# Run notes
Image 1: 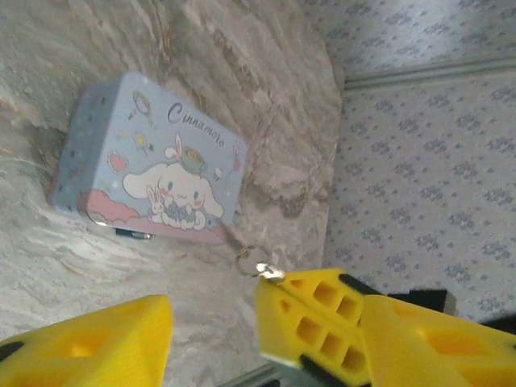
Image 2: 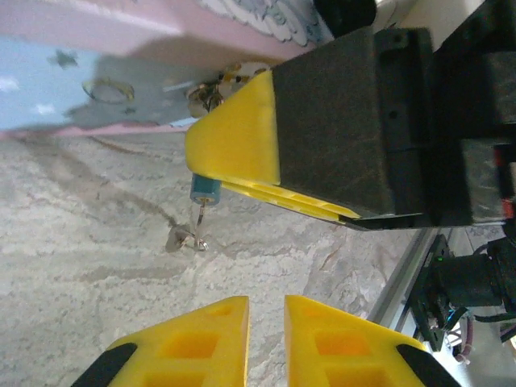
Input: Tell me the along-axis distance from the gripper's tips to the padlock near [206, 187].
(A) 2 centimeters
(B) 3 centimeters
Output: (B) 3 centimeters
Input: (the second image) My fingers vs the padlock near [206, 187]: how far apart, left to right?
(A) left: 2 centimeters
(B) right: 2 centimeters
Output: (A) left: 2 centimeters
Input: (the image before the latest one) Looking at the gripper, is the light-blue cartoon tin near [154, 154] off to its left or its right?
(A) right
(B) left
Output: (B) left
